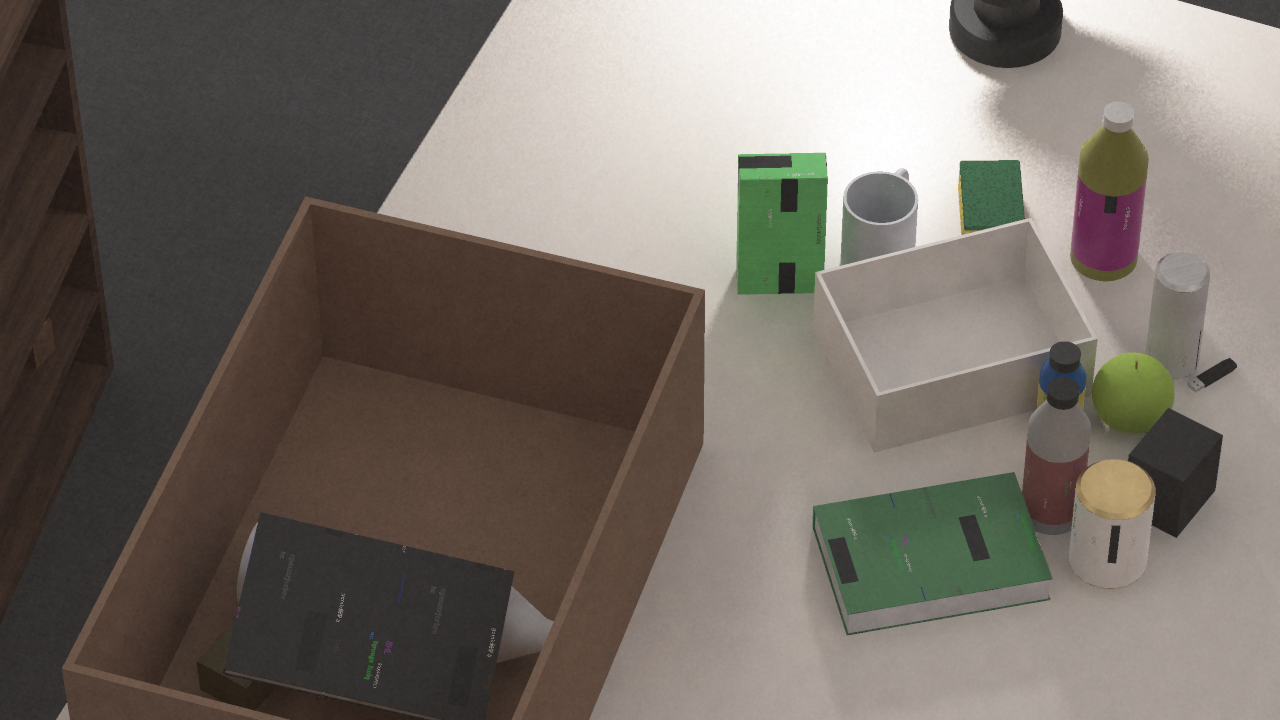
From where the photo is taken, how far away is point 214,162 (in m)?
5.67

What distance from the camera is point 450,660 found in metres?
4.14

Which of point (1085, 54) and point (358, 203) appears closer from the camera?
point (1085, 54)

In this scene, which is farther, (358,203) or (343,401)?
(358,203)

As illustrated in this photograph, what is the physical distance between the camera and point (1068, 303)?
14.617ft

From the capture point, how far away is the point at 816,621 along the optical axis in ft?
14.05

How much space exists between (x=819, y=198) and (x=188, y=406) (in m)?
1.20

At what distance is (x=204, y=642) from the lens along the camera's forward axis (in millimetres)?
4264

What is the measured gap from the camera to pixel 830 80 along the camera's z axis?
15.632 feet

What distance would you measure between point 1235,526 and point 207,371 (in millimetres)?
1538

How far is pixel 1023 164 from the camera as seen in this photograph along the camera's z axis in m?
4.68

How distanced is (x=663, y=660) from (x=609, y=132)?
69.6cm

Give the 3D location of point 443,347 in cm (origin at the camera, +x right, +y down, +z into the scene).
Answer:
(-19.1, -1.2, 443.6)

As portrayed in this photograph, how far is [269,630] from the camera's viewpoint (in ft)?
13.51

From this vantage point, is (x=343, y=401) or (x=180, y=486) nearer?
(x=180, y=486)

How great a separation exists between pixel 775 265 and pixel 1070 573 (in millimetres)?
455

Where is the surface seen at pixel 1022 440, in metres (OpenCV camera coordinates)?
(0.372, 0.078, 4.431)
